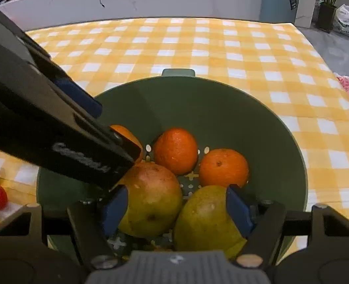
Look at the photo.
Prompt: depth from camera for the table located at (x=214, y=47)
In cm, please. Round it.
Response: About 44 centimetres.

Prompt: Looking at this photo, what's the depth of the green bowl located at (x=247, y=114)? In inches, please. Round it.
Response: About 9 inches.

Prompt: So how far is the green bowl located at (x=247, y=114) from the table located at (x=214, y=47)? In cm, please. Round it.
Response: About 27 centimetres.

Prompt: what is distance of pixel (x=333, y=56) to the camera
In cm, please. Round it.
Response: About 130 centimetres.

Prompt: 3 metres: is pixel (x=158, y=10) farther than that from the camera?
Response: No.

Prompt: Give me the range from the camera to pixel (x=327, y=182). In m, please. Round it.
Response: About 0.24 metres.

